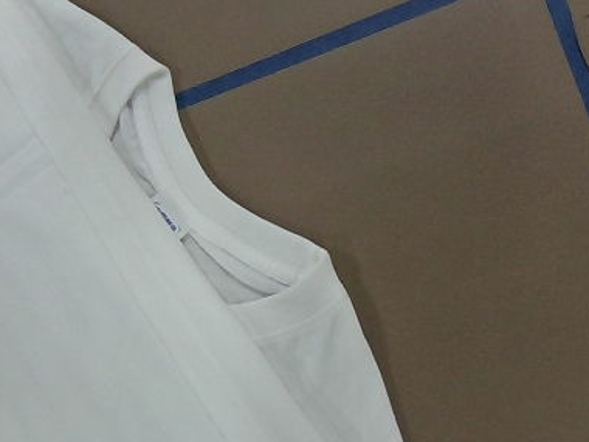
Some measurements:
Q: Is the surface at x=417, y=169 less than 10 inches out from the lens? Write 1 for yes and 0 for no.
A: 0
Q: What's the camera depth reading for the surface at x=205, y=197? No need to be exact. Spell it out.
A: Sixteen inches.
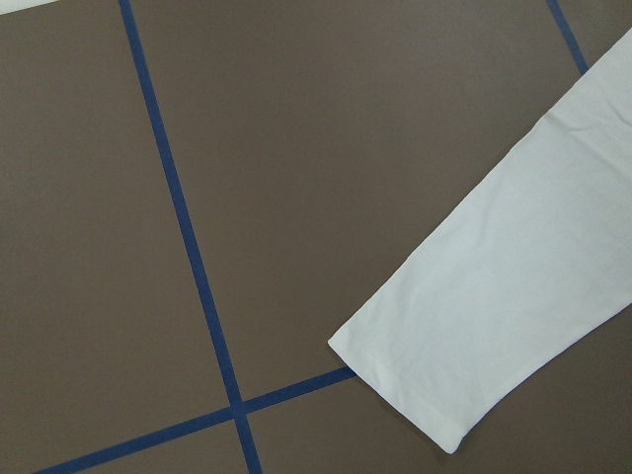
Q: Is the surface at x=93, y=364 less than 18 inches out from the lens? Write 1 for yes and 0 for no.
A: 1
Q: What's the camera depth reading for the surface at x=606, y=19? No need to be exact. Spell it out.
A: Eighteen inches.
